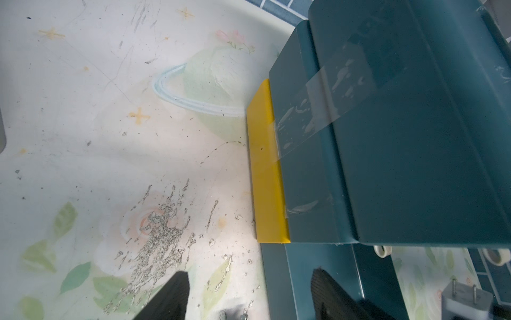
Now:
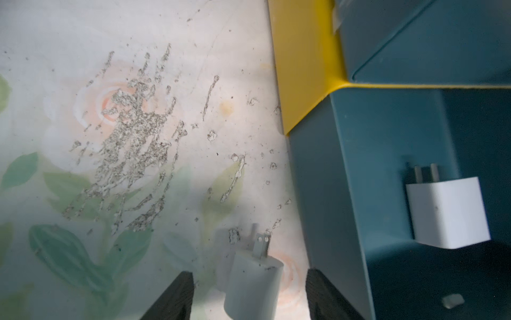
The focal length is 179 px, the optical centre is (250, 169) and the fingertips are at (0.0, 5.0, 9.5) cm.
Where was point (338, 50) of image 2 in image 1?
[286, 226]
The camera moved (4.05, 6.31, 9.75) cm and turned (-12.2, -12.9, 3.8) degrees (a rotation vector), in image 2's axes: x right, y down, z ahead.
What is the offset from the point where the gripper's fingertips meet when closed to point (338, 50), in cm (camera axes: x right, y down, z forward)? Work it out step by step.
Same point in image 1: (286, 226)
Lens distortion: small, but non-square pixels can throw off triangulation
Depth ~ 8.5 cm
Right of the camera ~ 4.2 cm
Down from the camera ~ -5.3 cm
Offset = (right, down, depth) - fingertips = (4.2, -5.3, 8.5) - (0.0, 5.0, 9.5) = (4.2, -10.3, -1.0) cm
Is that point where the fingertips would close? no
